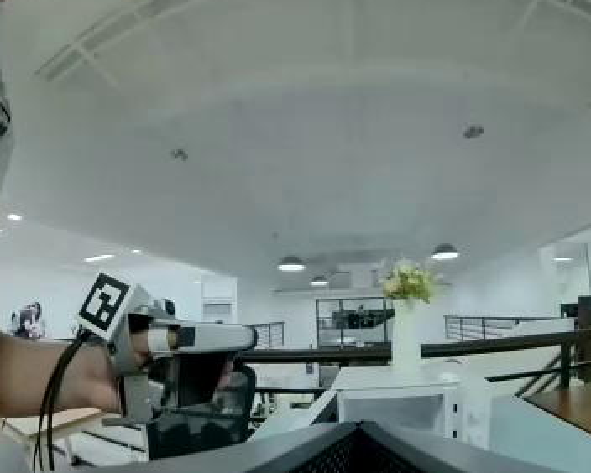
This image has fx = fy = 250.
Depth to the spot at (553, 230), please.
(A) 7.9 feet
(B) 17.3 feet
A
Find the distance between the spot at (308, 98) and the camera.
(A) 9.2 feet
(B) 40.5 feet
(C) 19.3 feet
A
Checking: how far is the microwave at (397, 400) from my camera right now?
(A) 3.0 feet
(B) 1.8 feet
(C) 0.6 feet
(D) 1.0 feet
B
Is the spot at (239, 400) nearer than 2 feet to the camera or not?
(A) Yes
(B) No
B
Please tell me the depth of the spot at (387, 93) as seen from the camera.
(A) 5.6 feet
(B) 8.5 feet
B
In three-dimensional space, how far apart are the microwave at (397, 400) and the spot at (554, 166)?
(A) 12.5 feet
(B) 57.6 feet
(C) 123.4 feet
(D) 26.9 feet
A
the spot at (564, 192) vs the spot at (140, 337), which is further away
(A) the spot at (564, 192)
(B) the spot at (140, 337)
A
